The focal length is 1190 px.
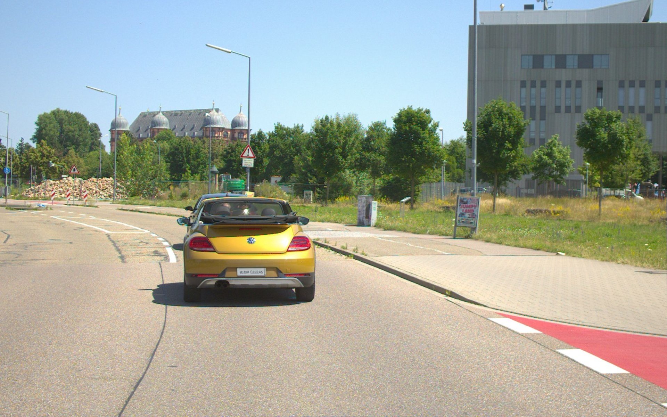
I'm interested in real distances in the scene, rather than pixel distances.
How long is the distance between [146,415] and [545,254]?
62.8 feet

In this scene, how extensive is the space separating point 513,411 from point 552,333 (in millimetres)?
4772

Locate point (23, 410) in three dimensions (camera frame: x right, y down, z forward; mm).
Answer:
(-2170, 1448, 8399)

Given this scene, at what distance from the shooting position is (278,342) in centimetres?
1226

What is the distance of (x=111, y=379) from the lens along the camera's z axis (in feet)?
32.2

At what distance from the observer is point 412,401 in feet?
29.4

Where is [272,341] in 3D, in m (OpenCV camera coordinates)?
(-0.61, 1.41, 12.35)

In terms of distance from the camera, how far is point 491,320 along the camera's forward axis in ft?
47.2

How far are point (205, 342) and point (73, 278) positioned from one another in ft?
29.1

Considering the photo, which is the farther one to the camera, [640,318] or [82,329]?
[640,318]

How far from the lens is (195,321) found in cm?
1406

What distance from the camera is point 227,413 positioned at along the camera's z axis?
8419 mm

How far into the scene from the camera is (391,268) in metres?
22.9

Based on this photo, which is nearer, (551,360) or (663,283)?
(551,360)

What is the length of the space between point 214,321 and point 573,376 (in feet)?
17.6

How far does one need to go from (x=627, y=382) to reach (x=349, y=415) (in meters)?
2.78

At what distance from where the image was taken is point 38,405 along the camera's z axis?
865 cm

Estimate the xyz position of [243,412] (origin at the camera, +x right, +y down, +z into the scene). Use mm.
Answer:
(-621, 1465, 8430)

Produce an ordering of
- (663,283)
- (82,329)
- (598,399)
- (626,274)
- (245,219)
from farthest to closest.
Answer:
(626,274)
(663,283)
(245,219)
(82,329)
(598,399)

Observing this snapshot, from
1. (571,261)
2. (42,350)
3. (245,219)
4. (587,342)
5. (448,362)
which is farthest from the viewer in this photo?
(571,261)

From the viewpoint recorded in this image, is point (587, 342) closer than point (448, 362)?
No

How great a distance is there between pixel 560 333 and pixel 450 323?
1429mm

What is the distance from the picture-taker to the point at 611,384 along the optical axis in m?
9.75
